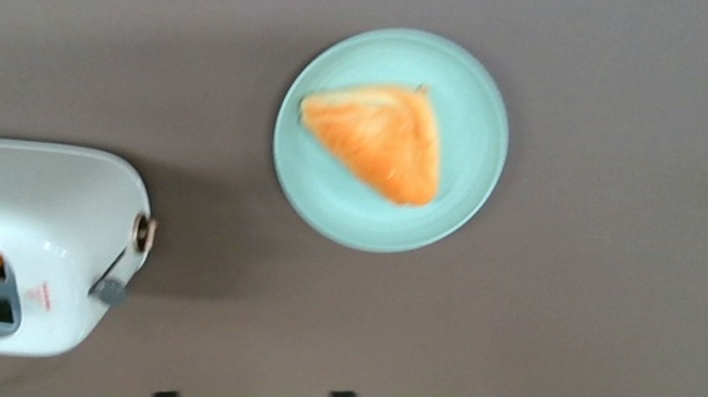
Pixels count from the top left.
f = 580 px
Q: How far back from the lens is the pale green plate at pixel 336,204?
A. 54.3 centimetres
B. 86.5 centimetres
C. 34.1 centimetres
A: A
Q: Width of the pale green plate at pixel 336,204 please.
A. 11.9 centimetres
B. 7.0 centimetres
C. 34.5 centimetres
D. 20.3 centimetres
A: D
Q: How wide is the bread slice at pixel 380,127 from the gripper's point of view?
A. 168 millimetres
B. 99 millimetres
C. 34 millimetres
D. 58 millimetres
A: B
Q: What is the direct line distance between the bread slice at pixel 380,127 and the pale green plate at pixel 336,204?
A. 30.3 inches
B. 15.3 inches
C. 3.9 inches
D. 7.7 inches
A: C
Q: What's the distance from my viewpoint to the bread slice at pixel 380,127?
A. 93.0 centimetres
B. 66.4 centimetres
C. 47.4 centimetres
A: C
